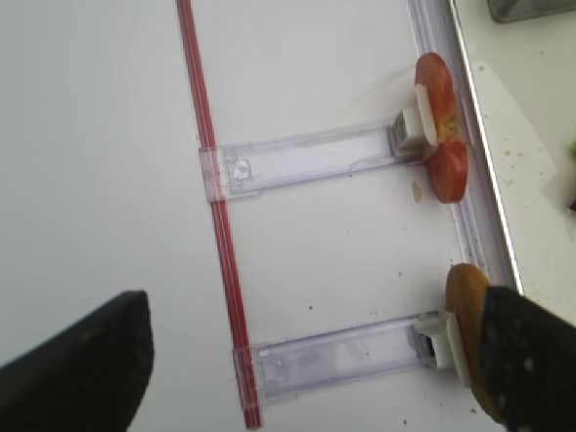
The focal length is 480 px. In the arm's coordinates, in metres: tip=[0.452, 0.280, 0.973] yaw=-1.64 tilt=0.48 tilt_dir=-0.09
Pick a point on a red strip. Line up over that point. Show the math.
Red strip: pixel (248, 396)
Where the gripper would land: (308, 285)
Offset right in the image: about -0.040 m
Offset up in the image: about -0.073 m
Image right, in the arm's axes = (cos(yaw), sin(yaw)) = (cos(-1.64), sin(-1.64)) = (-0.069, -0.998)
Image up, in the arm's axes = (-sin(yaw), cos(yaw)) = (0.998, -0.069)
Move = offset right * image right + offset up * image up = -0.040 * (-0.069, -0.998) + (-0.073) * (0.998, -0.069) = (-0.070, 0.045) m
New position = tip + move = (0.452, 0.280) + (-0.070, 0.045) = (0.382, 0.325) m
Length of the move = sqrt((-0.070)^2 + 0.045^2) = 0.083 m
Lined up to begin with (within 0.02 m)? 0.083 >= 0.02, so no
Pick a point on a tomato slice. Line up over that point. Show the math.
Tomato slice: pixel (446, 165)
Where the gripper would land: (308, 285)
Offset right in the image: about 0.082 m
Offset up in the image: about 0.072 m
Image right, in the arm's axes = (cos(yaw), sin(yaw)) = (cos(-1.64), sin(-1.64)) = (-0.069, -0.998)
Image up, in the arm's axes = (-sin(yaw), cos(yaw)) = (0.998, -0.069)
Move = offset right * image right + offset up * image up = 0.082 * (-0.069, -0.998) + 0.072 * (0.998, -0.069) = (0.066, -0.087) m
New position = tip + move = (0.452, 0.280) + (0.066, -0.087) = (0.518, 0.193) m
Length of the move = sqrt(0.066^2 + (-0.087)^2) = 0.109 m
Lined up to begin with (within 0.02 m)? 0.109 >= 0.02, so no
